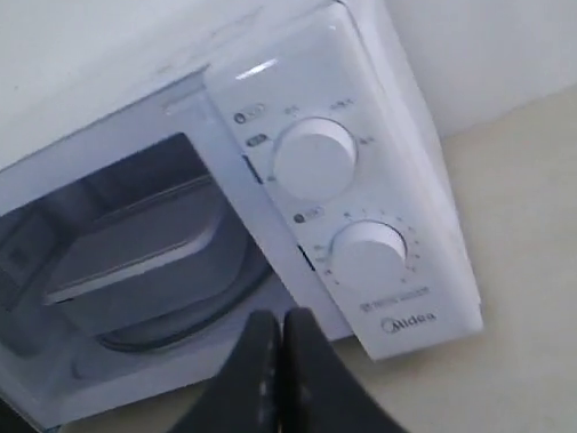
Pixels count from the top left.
1. How much distance separates the camera from the surface at (253, 331)? Round it.
That's 10 centimetres.
2. how far the surface at (302, 242) from the surface at (253, 331)
Round it.
My estimate is 25 centimetres.
3. Could you estimate how far the surface at (336, 139) is from the camera? Round it.
It's roughly 29 centimetres from the lens.
4. Camera distance of the surface at (141, 232)? Round it.
I'd say 56 centimetres.
5. Which is the closer of the two, the surface at (144, 351) or the surface at (569, 373)?
The surface at (569, 373) is nearer the lens.
6. How far off is the surface at (302, 242) from whoever took this picture? Round it.
Maybe 35 centimetres.
7. Using depth, how far is the surface at (569, 373) from the surface at (294, 226)? Round it.
Best guess: 18 centimetres.
8. depth of the surface at (294, 226)
Round it.
I'd estimate 34 centimetres.
